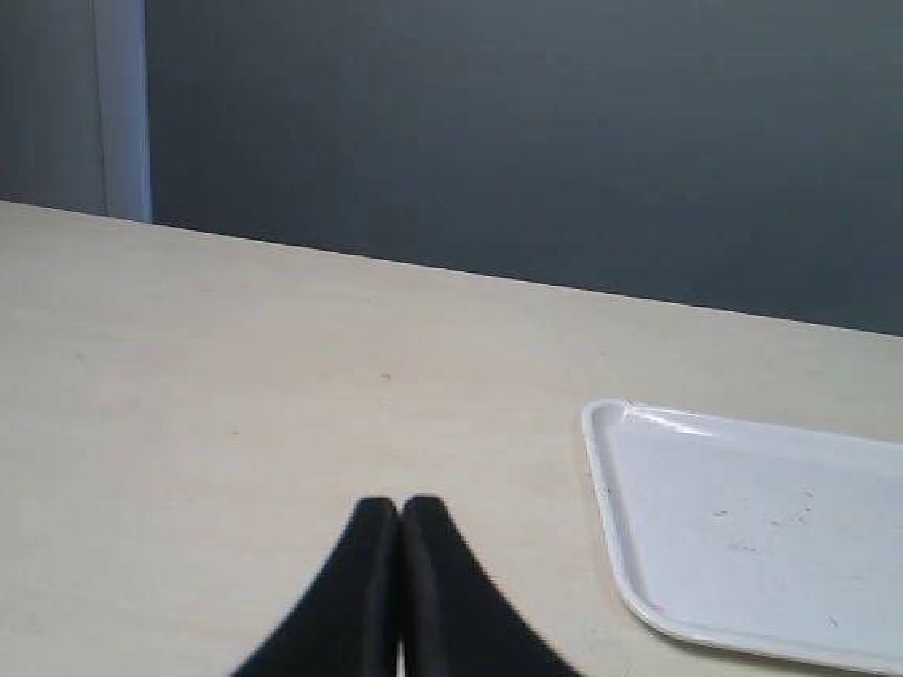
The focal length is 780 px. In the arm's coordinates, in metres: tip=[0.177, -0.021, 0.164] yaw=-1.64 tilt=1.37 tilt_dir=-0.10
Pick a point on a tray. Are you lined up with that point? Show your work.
Tray: pixel (761, 527)
Spot straight below the gripper: below the picture
Gap right in the picture ≈ 0.238 m
Gap up in the picture ≈ 0.237 m
Picture right, in the arm's axes = (cos(yaw), sin(yaw)) = (cos(-1.64), sin(-1.64)) = (-0.069, -0.998)
Picture up, in the arm's axes = (-sin(yaw), cos(yaw)) = (0.998, -0.069)
Move = gap right × picture right + gap up × picture up = 0.238 × (-0.069, -0.998) + 0.237 × (0.998, -0.069) = (0.220, -0.254) m
Target = tip + move = (0.177, -0.021) + (0.220, -0.254) = (0.397, -0.275) m
Distance to move = √(0.220² + (-0.254)²) = 0.336 m
Lined up (within 0.02 m)? 0.336 ≥ 0.02, so no
